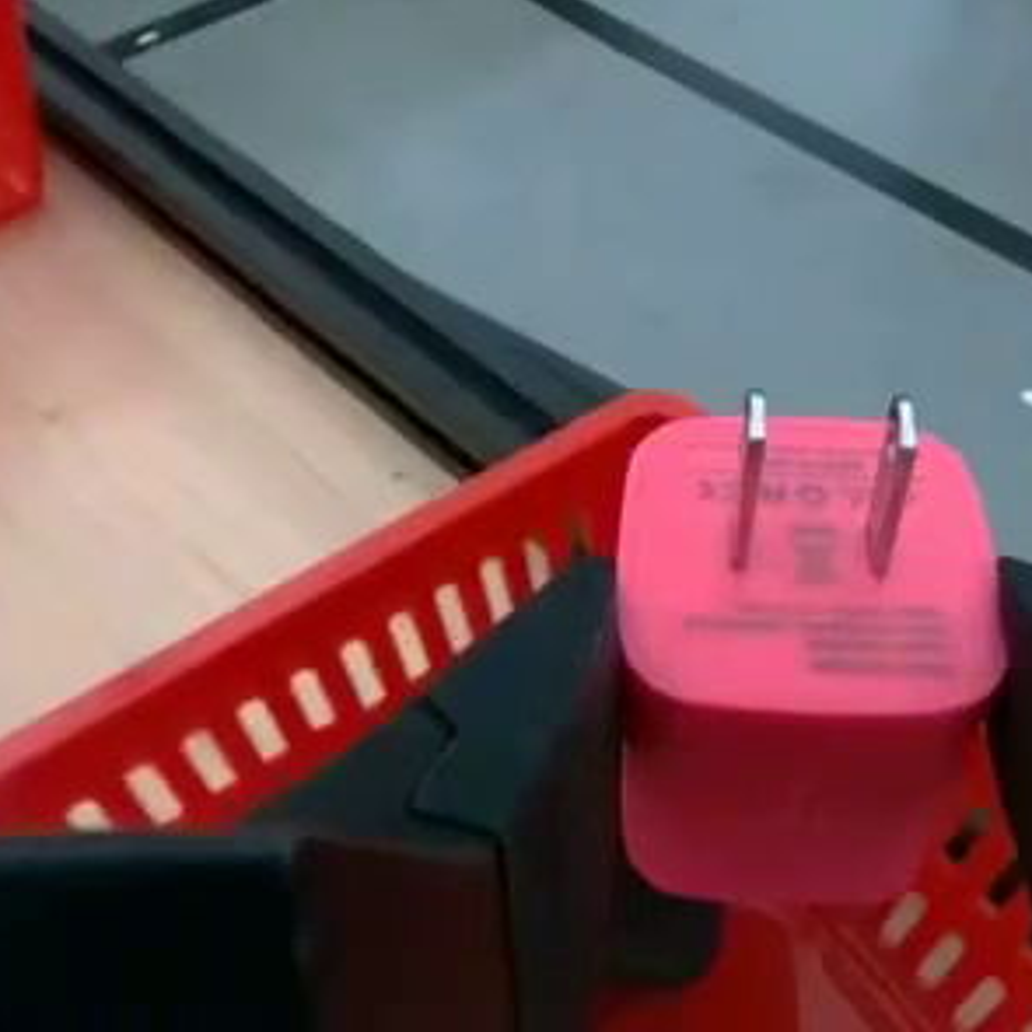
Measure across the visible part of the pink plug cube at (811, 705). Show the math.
Physical size ≈ 4.6 cm
Edges: (811, 418), (811, 907)
Size in pixels = 907 − 418 = 489 px
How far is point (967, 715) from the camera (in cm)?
8.9
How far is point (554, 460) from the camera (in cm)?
14.7
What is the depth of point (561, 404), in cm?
20.9
